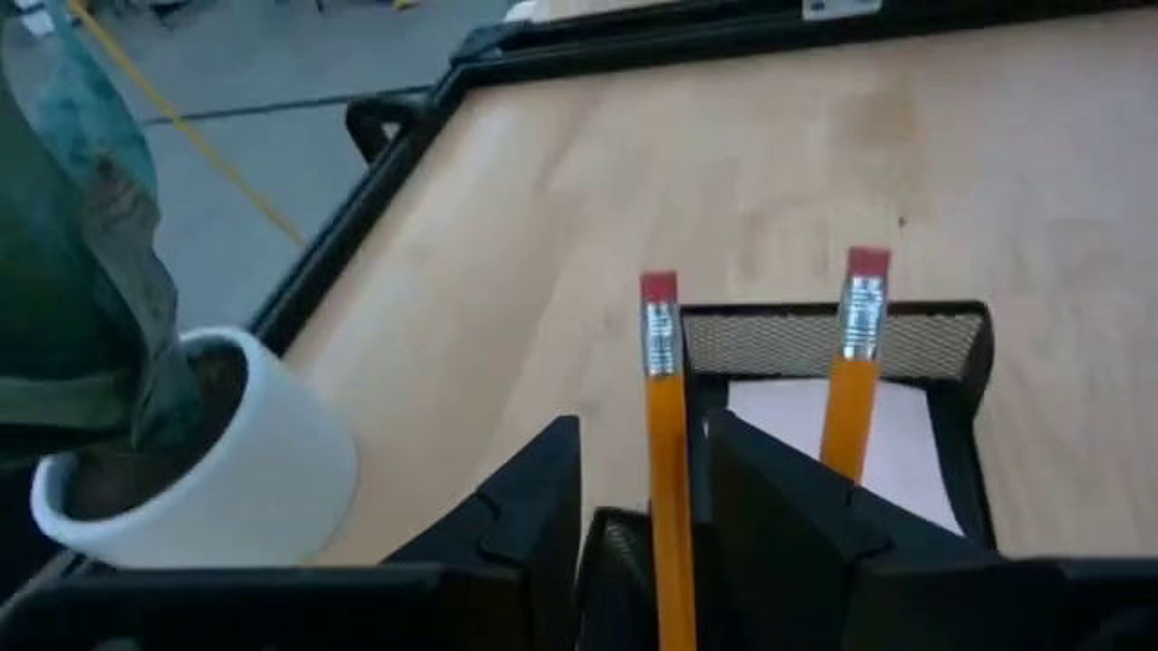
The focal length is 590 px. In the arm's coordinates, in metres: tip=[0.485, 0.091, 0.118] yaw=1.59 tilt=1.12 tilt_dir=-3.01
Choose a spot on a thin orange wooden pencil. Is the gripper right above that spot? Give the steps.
Thin orange wooden pencil: pixel (661, 451)
Where the gripper would land: (642, 448)
Offset right in the image: about 0.003 m
Offset up in the image: about 0.000 m
Image right, in the arm's axes = (cos(yaw), sin(yaw)) = (cos(1.59), sin(1.59)) = (-0.019, 1.000)
Image up, in the arm's axes = (-sin(yaw), cos(yaw)) = (-1.000, -0.019)
Move = offset right * image right + offset up * image up = 0.003 * (-0.019, 1.000) + 0.000 * (-1.000, -0.019) = (0.000, 0.003) m
Target = tip + move = (0.485, 0.091) + (0.000, 0.003) = (0.485, 0.094) m
Length of the move = sqrt(0.000^2 + 0.003^2) = 0.003 m
Lined up (within 0.02 m)? 0.003 < 0.02, so yes
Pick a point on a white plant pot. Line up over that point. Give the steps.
White plant pot: pixel (199, 460)
Where the gripper would land: (642, 448)
Offset right in the image: about -0.172 m
Offset up in the image: about 0.052 m, after correcting for the viewing angle (in raw pixels, the point is below the landing spot)
Image right, in the arm's axes = (cos(yaw), sin(yaw)) = (cos(1.59), sin(1.59)) = (-0.019, 1.000)
Image up, in the arm's axes = (-sin(yaw), cos(yaw)) = (-1.000, -0.019)
Move = offset right * image right + offset up * image up = -0.172 * (-0.019, 1.000) + 0.052 * (-1.000, -0.019) = (-0.049, -0.173) m
Target = tip + move = (0.485, 0.091) + (-0.049, -0.173) = (0.436, -0.082) m
Length of the move = sqrt((-0.049)^2 + (-0.173)^2) = 0.180 m
Lined up to begin with (within 0.02 m)? 0.180 >= 0.02, so no
